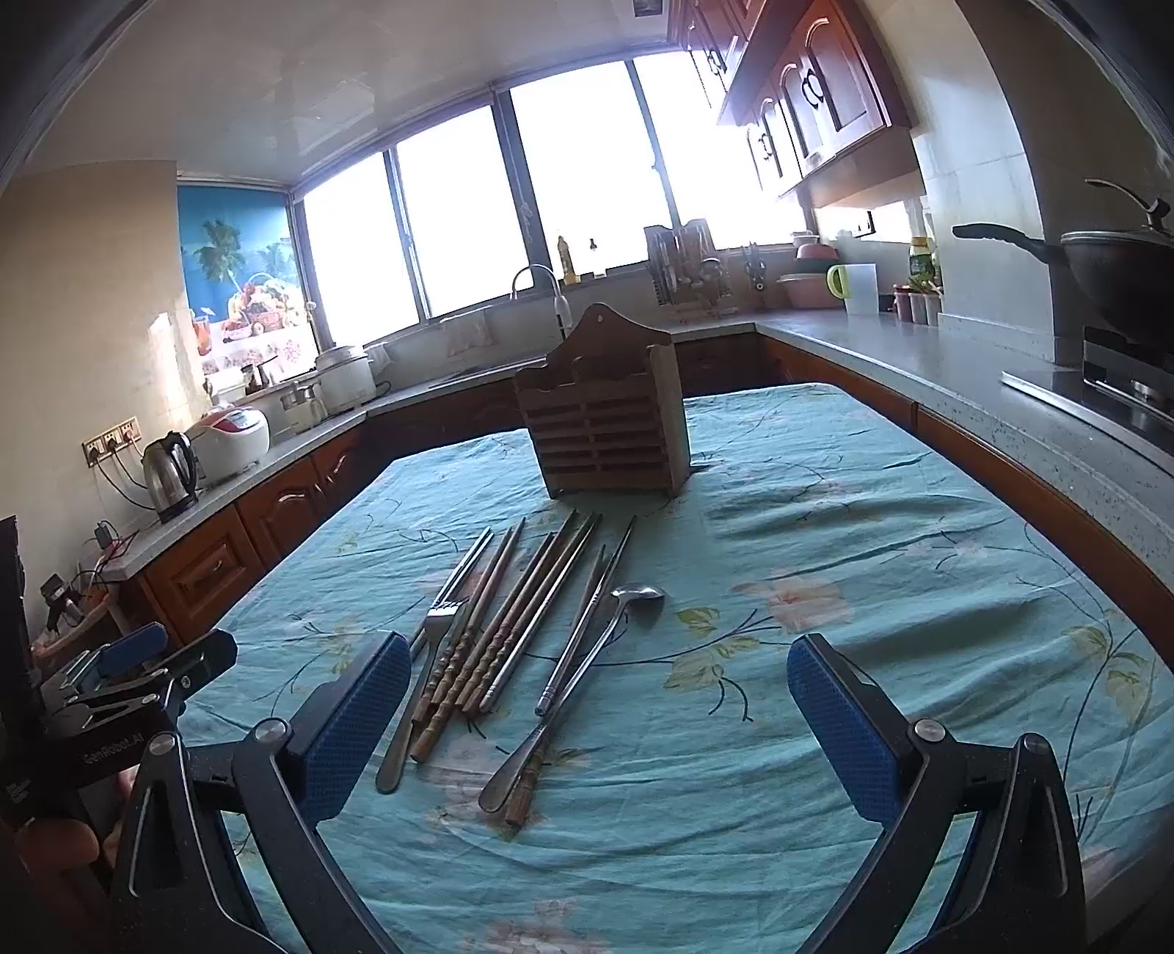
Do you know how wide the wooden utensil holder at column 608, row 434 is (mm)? Approximately 159 mm.
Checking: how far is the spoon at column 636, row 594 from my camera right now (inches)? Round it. Approximately 11 in.
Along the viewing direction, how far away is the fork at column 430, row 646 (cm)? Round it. Approximately 28 cm.
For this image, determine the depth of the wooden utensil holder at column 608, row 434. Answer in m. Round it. Approximately 0.41 m.
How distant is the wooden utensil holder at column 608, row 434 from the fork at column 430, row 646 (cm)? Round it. Approximately 24 cm.
